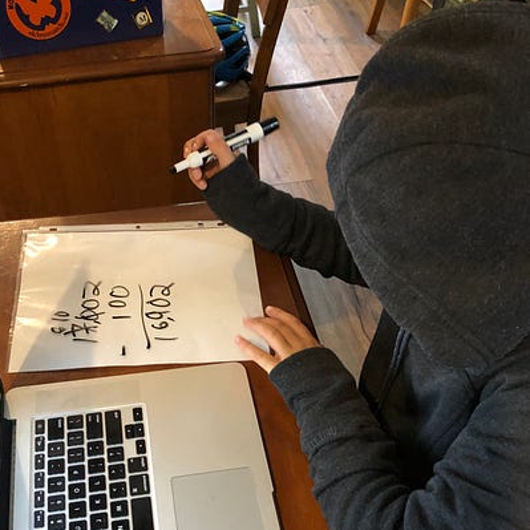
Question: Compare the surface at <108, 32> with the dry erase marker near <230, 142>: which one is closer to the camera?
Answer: the dry erase marker near <230, 142>

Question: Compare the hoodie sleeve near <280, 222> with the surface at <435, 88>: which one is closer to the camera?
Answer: the surface at <435, 88>

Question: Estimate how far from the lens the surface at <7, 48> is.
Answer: ~130.9 centimetres

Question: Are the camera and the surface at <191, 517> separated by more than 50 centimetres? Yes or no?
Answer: yes

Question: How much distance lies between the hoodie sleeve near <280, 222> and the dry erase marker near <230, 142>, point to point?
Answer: ~10.8 centimetres

